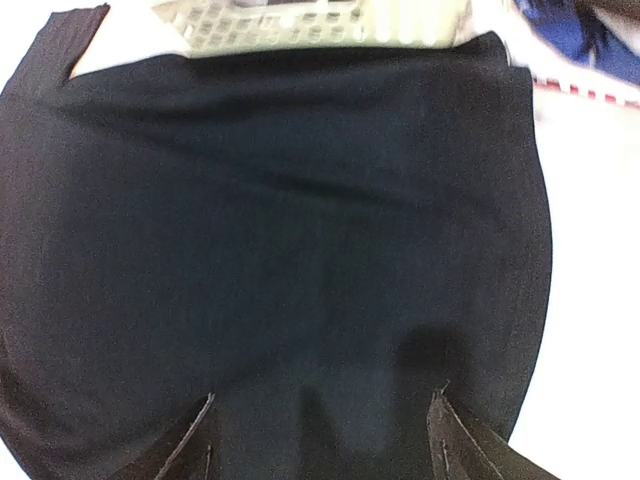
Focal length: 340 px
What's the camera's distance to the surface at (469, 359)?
approx. 16.2 centimeters
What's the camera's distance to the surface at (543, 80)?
approx. 18.1 centimeters
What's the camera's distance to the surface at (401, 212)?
approx. 18.3 centimeters
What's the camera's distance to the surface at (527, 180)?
approx. 17.5 centimeters
